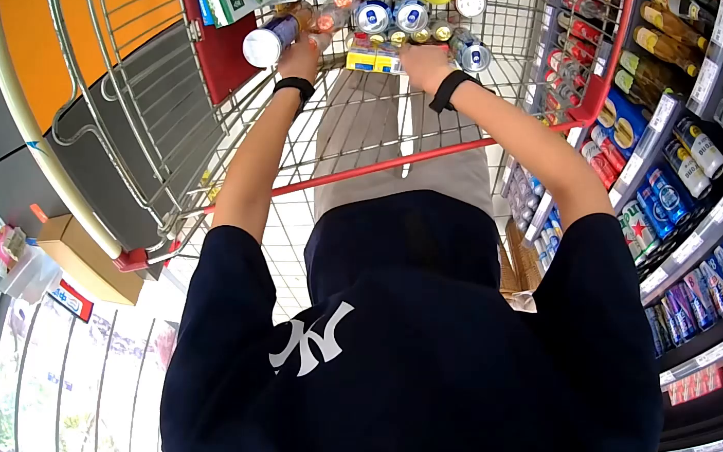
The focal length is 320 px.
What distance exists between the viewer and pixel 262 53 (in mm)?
436

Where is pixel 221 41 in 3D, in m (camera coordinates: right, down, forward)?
(-0.229, -0.279, 0.399)

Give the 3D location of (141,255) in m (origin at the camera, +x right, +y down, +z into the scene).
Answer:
(-0.350, 0.054, 0.413)

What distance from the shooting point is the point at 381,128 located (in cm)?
84.5

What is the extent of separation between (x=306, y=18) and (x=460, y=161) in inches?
17.03

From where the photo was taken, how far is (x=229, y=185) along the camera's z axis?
0.320 m

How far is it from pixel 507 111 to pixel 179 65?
45.1 cm

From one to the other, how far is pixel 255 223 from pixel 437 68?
0.318 m

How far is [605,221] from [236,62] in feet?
1.845

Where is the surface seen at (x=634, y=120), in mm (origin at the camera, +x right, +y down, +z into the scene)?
(728, -270, 578)

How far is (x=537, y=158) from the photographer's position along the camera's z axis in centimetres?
30.1

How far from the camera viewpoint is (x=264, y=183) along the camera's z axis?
347mm

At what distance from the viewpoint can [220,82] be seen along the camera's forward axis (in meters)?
0.449

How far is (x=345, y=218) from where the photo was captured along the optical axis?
542 mm

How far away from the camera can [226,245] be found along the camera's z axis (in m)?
0.291

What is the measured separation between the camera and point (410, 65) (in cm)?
44.2

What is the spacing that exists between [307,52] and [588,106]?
496 mm

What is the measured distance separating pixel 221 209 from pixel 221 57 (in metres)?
0.281
